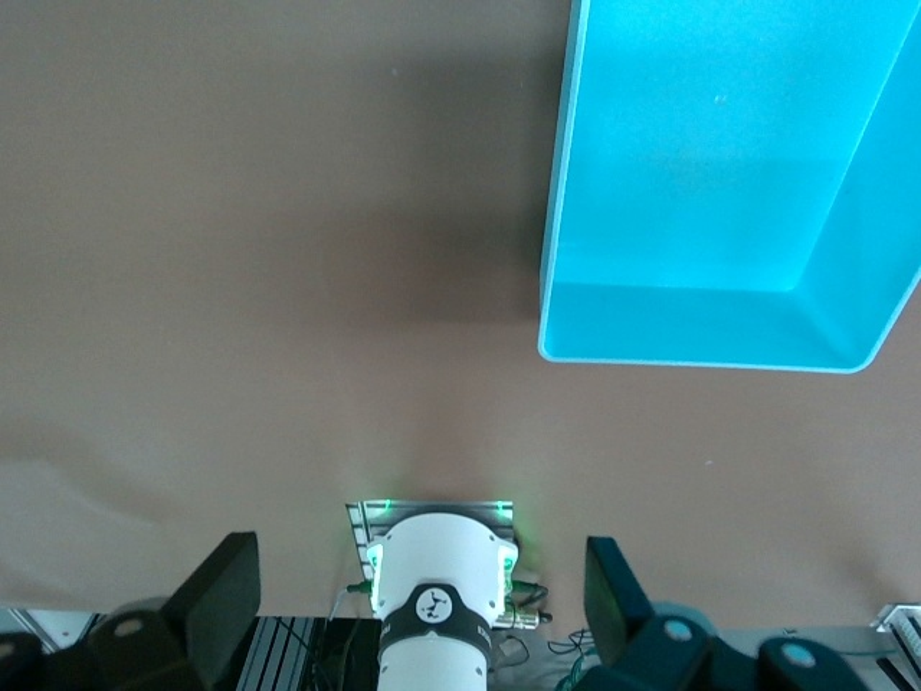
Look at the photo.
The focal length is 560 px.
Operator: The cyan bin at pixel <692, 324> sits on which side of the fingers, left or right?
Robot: Confirmed: right.
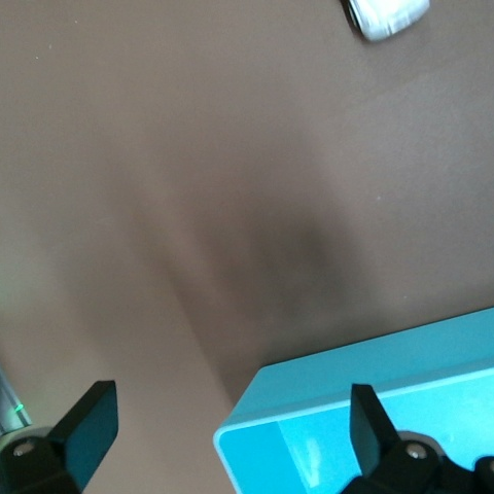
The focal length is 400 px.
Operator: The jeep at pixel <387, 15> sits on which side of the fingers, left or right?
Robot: Confirmed: right.
